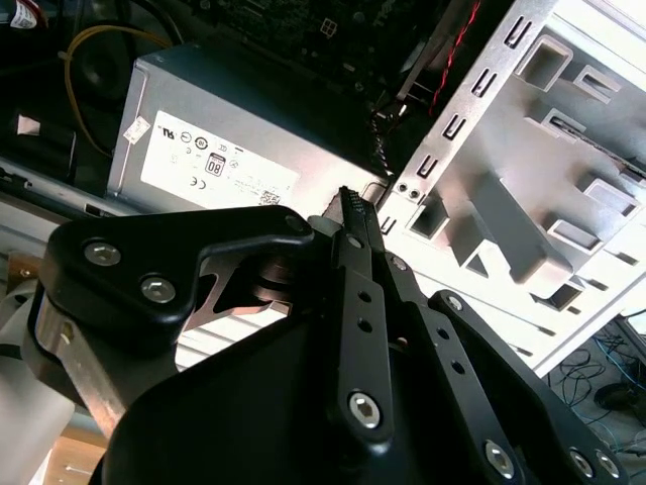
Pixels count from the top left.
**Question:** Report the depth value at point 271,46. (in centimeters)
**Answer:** About 31.0 centimeters

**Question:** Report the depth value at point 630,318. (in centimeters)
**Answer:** About 133.4 centimeters

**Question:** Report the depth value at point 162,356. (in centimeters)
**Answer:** About 7.6 centimeters

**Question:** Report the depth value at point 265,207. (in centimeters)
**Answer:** About 11.9 centimeters

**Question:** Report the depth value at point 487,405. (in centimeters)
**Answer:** About 7.8 centimeters

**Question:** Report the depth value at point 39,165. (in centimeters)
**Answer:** About 21.4 centimeters

